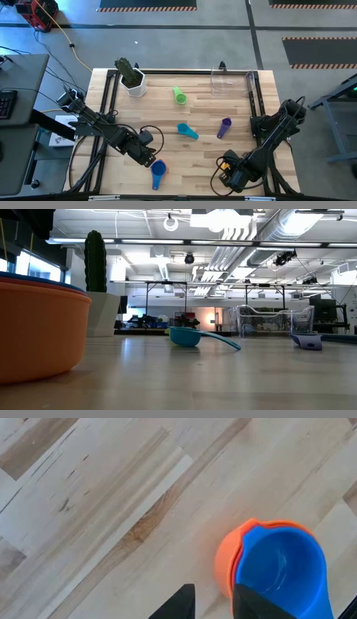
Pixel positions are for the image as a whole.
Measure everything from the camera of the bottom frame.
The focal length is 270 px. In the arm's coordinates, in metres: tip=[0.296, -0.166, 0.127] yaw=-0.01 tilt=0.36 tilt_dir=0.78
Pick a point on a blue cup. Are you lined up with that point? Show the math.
Blue cup: at (283, 571)
Going straight down, the gripper lands at: (164, 558)
Gap right in the image: about 0.107 m
Gap up in the image: about -0.014 m
Image right, in the arm's axes = (cos(yaw), sin(yaw)) = (cos(-0.01), sin(-0.01)) = (1.000, -0.010)
Image up, in the arm's axes = (-sin(yaw), cos(yaw)) = (0.010, 1.000)
Move = gap right * image right + gap up * image up = 0.107 * (1.000, -0.010) + (-0.014) * (0.010, 1.000) = (0.107, -0.015) m
Target = tip + move = (0.296, -0.166) + (0.107, -0.015) = (0.403, -0.181) m
Length of the move = sqrt(0.107^2 + (-0.015)^2) = 0.108 m
Lined up (within 0.02 m)? 0.108 >= 0.02, so no
